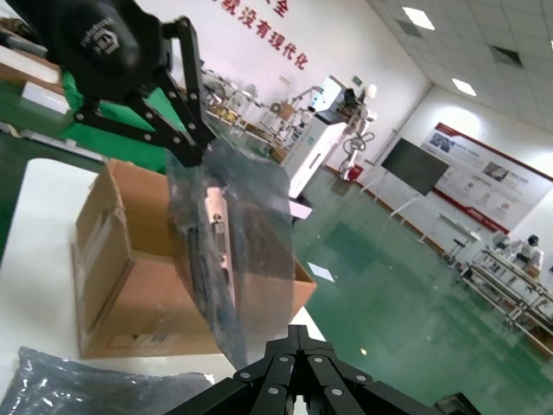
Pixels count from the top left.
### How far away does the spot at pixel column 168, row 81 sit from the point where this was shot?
0.25 m.

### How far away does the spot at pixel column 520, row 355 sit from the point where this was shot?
4.40 m.

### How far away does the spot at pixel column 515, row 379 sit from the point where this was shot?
3.58 m.

